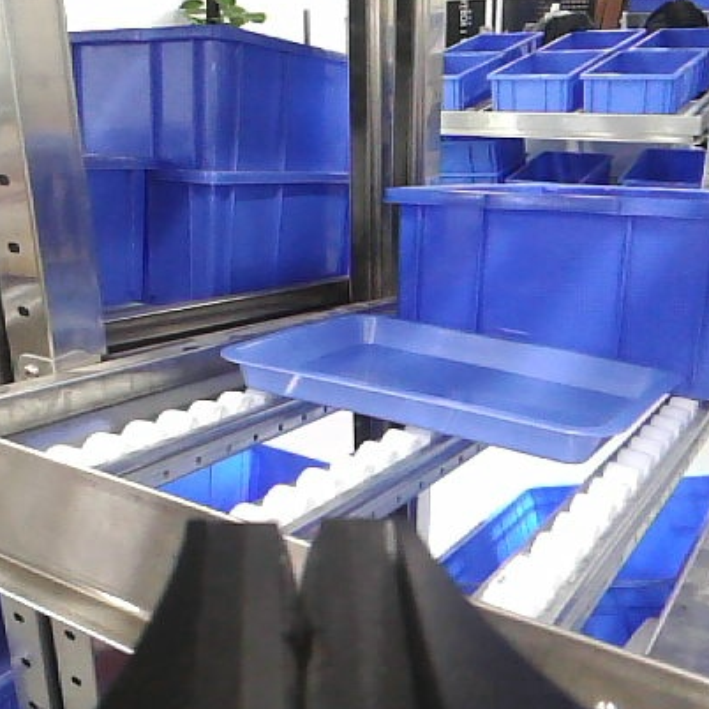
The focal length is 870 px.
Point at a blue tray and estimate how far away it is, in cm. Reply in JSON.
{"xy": [457, 383], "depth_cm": 75.9}
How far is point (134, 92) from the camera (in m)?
0.99
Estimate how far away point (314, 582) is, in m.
0.10
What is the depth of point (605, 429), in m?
0.59
